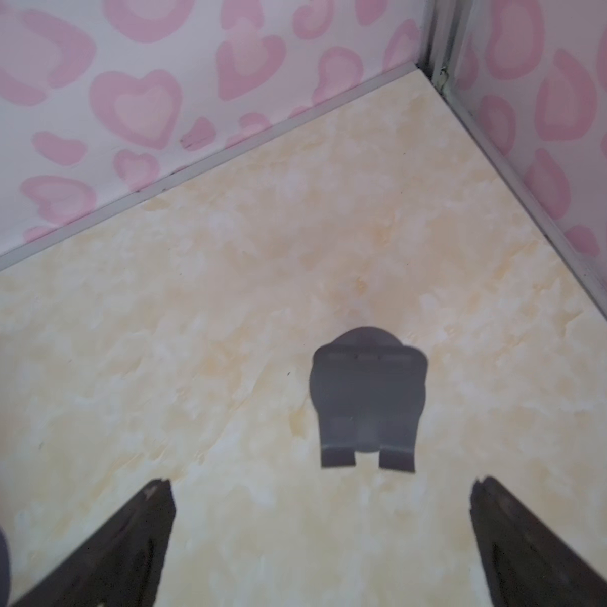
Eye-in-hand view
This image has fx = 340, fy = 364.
If the jaws kept going straight ahead, would they pass within 3 cm of the empty grey phone stand at <367, 399>?
1. No
2. Yes
=> 1
How far away from the viewer does the empty grey phone stand at <367, 399> sit?
1. 18.6 cm
2. 35.1 cm
=> 1
